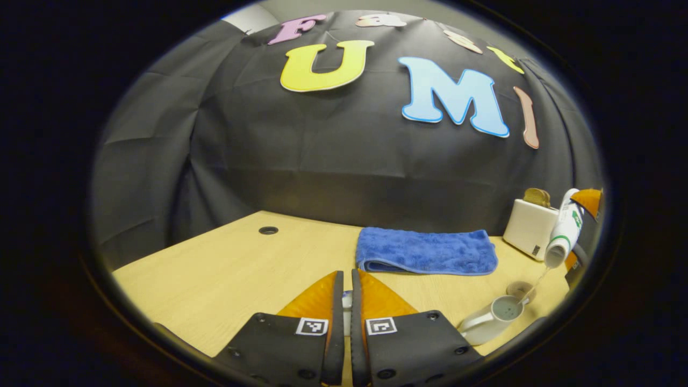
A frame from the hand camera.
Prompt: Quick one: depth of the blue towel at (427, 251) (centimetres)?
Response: 33.5 centimetres.

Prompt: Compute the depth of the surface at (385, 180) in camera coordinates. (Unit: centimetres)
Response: 49.2 centimetres.

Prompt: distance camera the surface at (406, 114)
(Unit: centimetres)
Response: 44.0 centimetres.

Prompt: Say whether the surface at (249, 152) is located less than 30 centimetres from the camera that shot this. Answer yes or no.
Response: No.

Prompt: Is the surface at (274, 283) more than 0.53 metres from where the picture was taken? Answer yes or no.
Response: No.

